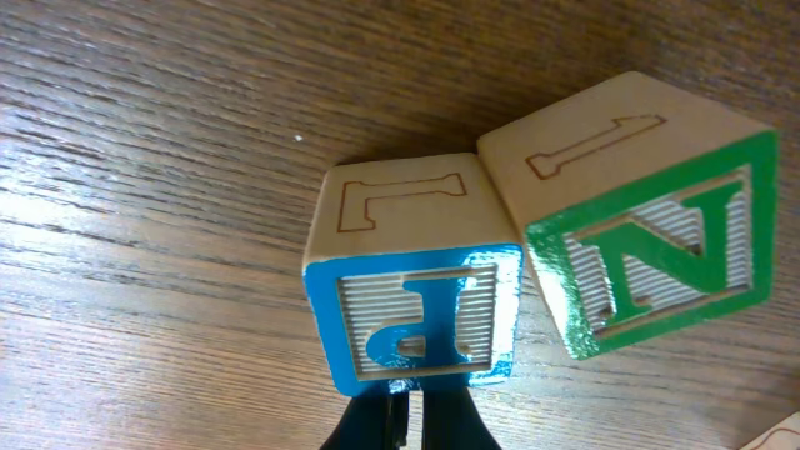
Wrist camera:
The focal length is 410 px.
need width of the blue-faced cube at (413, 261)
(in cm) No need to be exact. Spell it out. three centimetres
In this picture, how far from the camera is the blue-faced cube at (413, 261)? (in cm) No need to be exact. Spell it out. five centimetres
